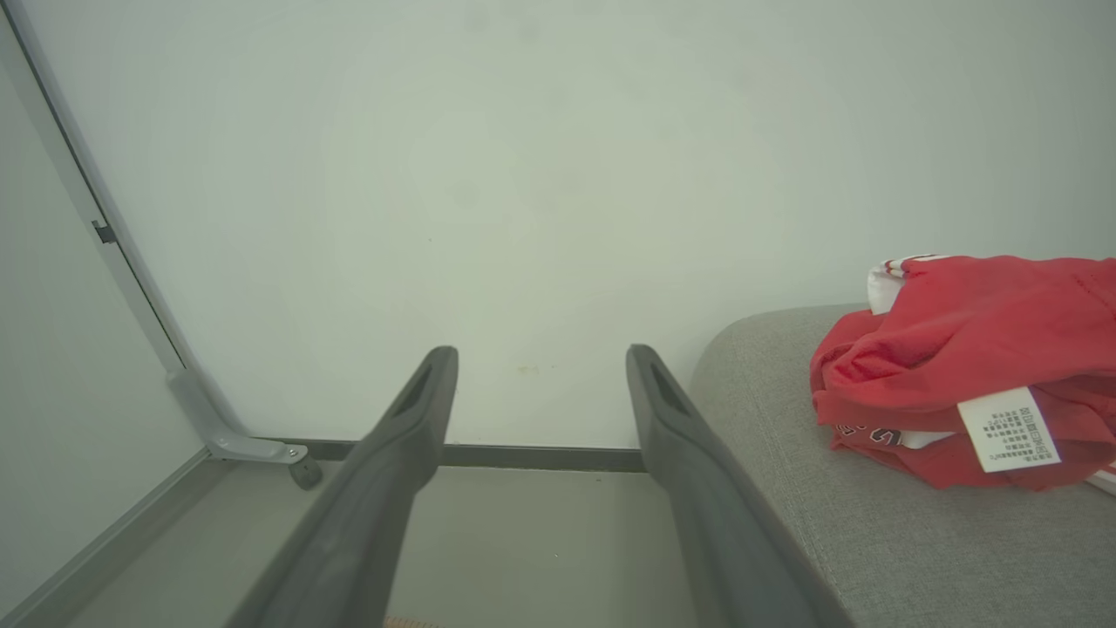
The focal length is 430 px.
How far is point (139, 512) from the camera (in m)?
0.667
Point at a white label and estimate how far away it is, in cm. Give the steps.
Position in the image: (1009, 430)
Edges: (993, 395), (1023, 467)
Apparent size = sqrt((1023 - 993)^2 + (467 - 395)^2) = 78 px
Actual size: about 3.0 cm
Distance = focal length * actual size / apparent size = 430 * 3.0 / 78 = 16.5 cm
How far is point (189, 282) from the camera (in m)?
0.676
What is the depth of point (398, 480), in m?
0.075
